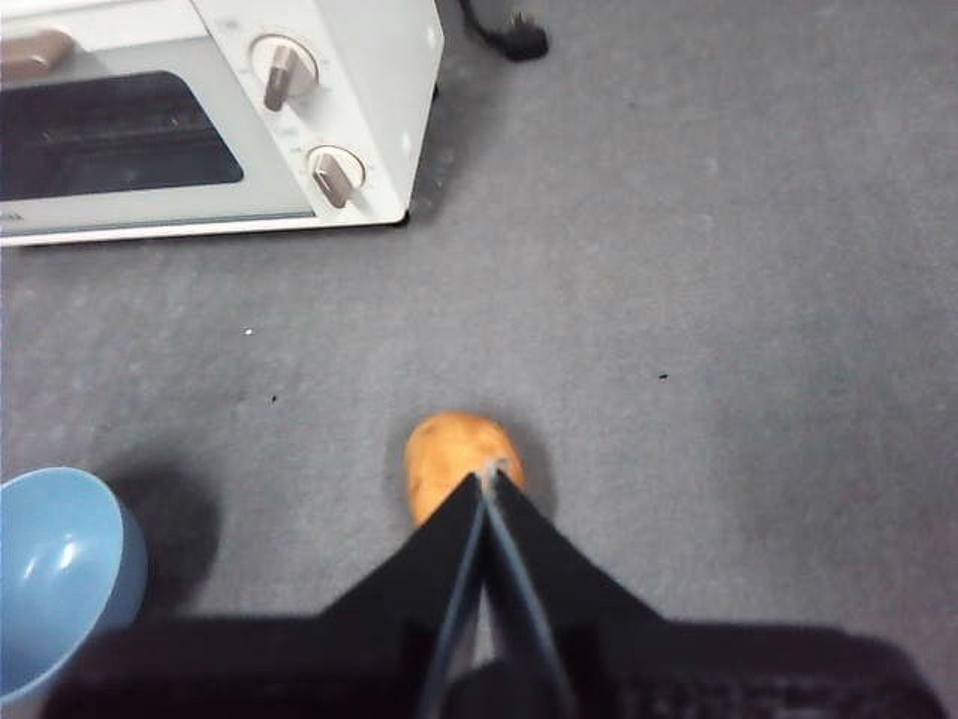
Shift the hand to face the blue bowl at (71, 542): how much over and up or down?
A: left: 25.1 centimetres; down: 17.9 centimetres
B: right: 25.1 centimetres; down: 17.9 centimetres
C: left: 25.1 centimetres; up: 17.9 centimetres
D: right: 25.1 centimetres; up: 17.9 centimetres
A
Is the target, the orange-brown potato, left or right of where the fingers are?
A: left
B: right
A
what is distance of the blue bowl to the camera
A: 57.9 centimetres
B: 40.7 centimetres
B
